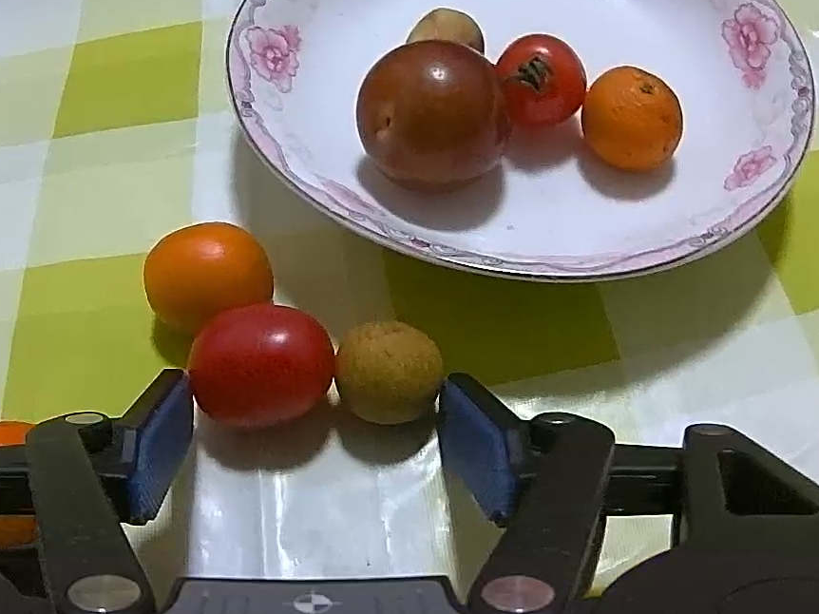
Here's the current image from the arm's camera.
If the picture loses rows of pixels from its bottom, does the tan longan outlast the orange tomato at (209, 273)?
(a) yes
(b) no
(b)
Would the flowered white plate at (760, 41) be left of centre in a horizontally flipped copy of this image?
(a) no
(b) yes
(b)
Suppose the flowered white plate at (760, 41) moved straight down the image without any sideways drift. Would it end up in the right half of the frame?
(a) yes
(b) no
(a)
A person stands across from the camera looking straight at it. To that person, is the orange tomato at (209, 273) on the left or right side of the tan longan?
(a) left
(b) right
(b)
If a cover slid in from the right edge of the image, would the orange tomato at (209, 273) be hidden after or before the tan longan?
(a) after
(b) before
(a)
